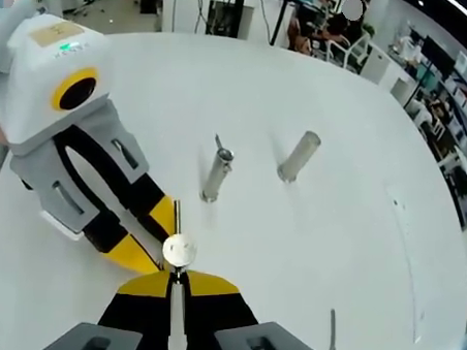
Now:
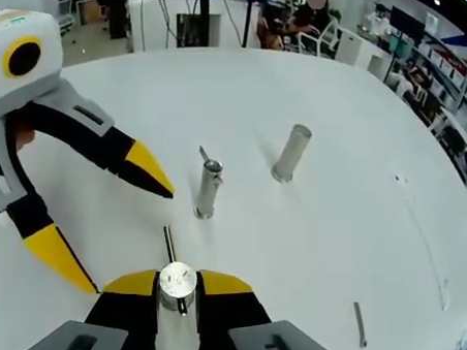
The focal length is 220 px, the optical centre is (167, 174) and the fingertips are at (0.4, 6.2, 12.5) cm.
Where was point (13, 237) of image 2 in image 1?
[24, 197]
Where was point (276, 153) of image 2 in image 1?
[285, 153]
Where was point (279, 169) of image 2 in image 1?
[285, 169]
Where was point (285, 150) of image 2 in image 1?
[294, 152]
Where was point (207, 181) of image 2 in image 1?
[217, 167]
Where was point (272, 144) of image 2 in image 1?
[283, 143]
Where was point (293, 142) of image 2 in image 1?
[303, 147]
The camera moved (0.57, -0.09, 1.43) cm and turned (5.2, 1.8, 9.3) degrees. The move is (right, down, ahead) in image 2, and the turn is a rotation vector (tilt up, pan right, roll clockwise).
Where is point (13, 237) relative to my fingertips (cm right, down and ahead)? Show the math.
In image 1: (24, 197)
Lens distortion: too large to triangulate
Depth by eye ≈ 17.8 cm
Right of the camera ≈ -15.7 cm
Down from the camera ≈ 6.5 cm
Offset = (right, down, depth) - fingertips = (-15.7, 6.5, 17.8) - (0.4, 6.2, 12.5) = (-16.1, 0.3, 5.3) cm
If I closed now, would that point be between the fingertips? no
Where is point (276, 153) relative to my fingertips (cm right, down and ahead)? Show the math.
In image 1: (285, 153)
Lens distortion: too large to triangulate
Depth by eye ≈ 24.3 cm
Right of the camera ≈ 13.3 cm
Down from the camera ≈ -2.6 cm
Offset = (right, down, depth) - fingertips = (13.3, -2.6, 24.3) - (0.4, 6.2, 12.5) = (12.9, -8.8, 11.8) cm
If I closed now, would that point be between the fingertips? no
